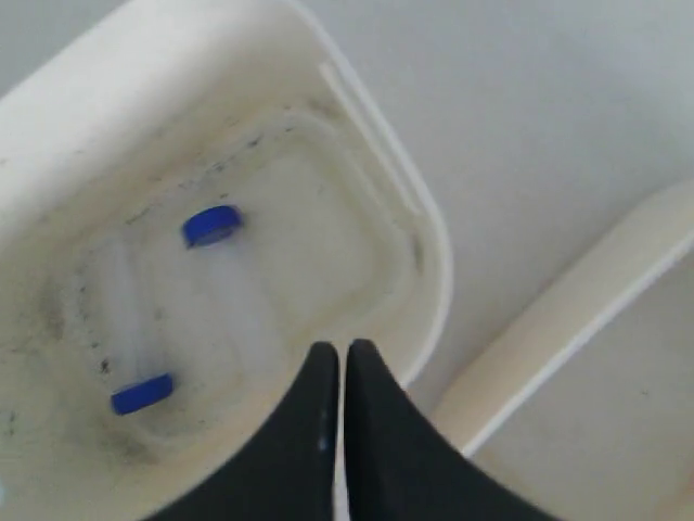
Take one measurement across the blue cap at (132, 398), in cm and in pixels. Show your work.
Actual span ≈ 4.2 cm
Edge pixels: (111, 407), (173, 382)
Span in pixels = √((173 − 111)² + (407 − 382)²) = 67 px
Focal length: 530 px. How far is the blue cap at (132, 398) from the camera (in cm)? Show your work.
Depth = focal length × actual span ÷ span in pixels = 530 × 4.2 ÷ 67 = 33.2 cm
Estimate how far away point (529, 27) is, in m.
0.32
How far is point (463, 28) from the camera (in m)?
0.32
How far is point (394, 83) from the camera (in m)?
0.33
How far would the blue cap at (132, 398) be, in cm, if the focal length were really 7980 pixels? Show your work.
Depth = focal length × actual span ÷ span in pixels = 7980 × 4.2 ÷ 67 = 500.2 cm
